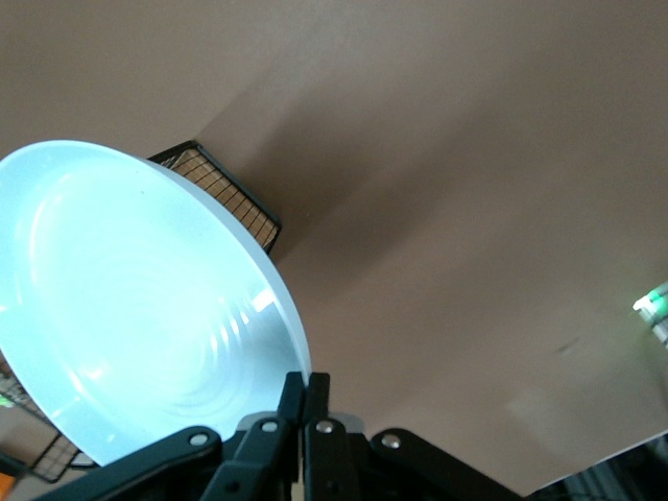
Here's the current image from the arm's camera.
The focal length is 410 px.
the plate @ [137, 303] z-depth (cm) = 20.1
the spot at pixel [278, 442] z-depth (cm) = 11.2
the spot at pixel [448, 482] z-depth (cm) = 9.4
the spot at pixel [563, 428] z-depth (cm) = 66.7
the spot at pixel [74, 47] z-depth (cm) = 46.2
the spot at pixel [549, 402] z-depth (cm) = 64.5
